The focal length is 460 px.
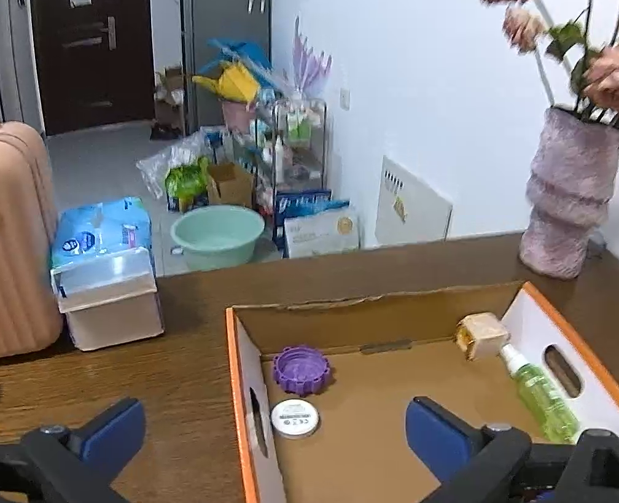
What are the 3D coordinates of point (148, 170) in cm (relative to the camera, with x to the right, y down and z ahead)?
(-91.2, -47.5, 248.3)

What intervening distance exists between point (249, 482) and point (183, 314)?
0.286 m

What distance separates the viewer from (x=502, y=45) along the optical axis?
92.8cm

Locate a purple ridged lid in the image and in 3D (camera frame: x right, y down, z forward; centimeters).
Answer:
(301, 370), at (-0.7, 10.9, 41.6)

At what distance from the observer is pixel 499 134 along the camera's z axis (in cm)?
100.1

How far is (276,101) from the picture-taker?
6.812 ft

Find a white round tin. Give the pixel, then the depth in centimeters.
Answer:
[295,419], 37.0 centimeters

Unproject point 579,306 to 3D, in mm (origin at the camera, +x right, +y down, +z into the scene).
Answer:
(378, 69, 557)

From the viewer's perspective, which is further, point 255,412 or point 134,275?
point 134,275

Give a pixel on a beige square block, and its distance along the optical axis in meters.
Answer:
(482,337), 0.441 meters

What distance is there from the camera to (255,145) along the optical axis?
226.5 centimetres

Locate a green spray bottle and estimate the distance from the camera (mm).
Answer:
(538, 398), 375 mm

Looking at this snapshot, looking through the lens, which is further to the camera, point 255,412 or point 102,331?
point 102,331

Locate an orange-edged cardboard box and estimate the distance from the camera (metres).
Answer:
(244, 422), 0.295 metres

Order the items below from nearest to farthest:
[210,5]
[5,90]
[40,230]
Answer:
[40,230] < [210,5] < [5,90]

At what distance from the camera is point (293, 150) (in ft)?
6.581

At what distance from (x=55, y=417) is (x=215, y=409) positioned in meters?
0.155

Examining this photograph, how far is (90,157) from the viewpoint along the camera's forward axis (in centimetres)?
342.9

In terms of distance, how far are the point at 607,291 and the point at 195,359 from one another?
595 millimetres

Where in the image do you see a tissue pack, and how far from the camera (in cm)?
[108, 274], 40.3 cm

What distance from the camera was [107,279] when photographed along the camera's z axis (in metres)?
0.404

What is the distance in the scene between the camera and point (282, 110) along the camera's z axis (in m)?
1.925

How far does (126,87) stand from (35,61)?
0.972 meters
